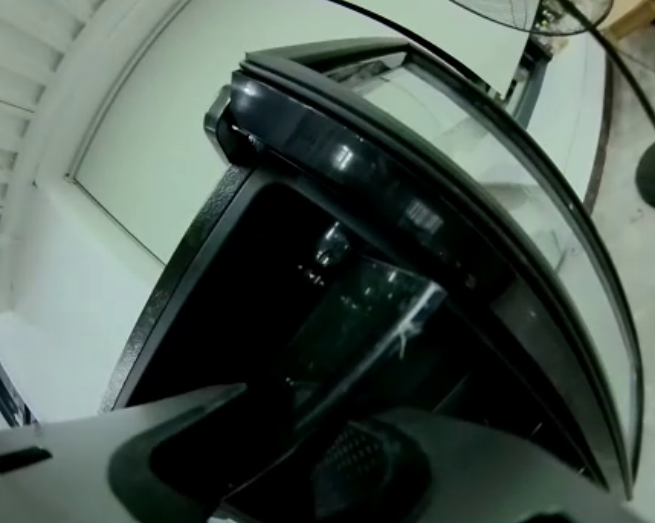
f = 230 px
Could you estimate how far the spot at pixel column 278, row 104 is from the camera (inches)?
4.1 inches.
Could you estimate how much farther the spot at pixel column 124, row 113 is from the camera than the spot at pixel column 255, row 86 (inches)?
30.7 inches.
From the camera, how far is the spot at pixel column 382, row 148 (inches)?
4.1 inches.
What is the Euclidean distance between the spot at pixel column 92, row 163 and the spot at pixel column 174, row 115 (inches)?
26.8 inches.
